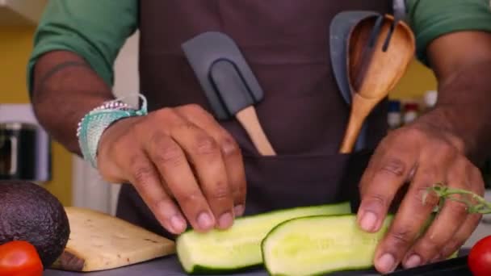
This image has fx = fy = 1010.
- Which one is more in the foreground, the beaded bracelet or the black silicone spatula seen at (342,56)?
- the beaded bracelet
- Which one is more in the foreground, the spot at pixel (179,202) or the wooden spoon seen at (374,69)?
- the spot at pixel (179,202)
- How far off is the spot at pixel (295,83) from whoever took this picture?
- 1.24 m
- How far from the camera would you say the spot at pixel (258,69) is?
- 1.23 m
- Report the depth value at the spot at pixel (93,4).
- 1.28 m
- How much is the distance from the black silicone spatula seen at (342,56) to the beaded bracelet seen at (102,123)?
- 0.33 m
